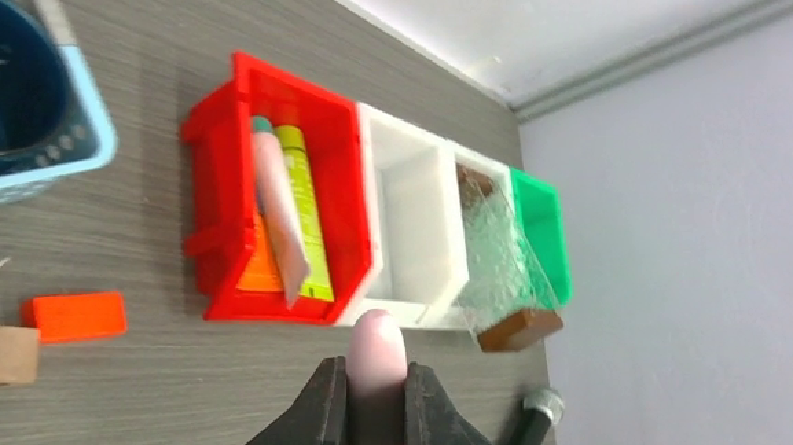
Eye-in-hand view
Operator: Grasp planning: width of the orange block @ <84, 316>? [millimeters] Roughly is fine. Just the number.
Robot: 27
Operator: The orange block @ <84, 316> is how far from the camera? [millimeters] Roughly is fine. Just the number.
Robot: 349
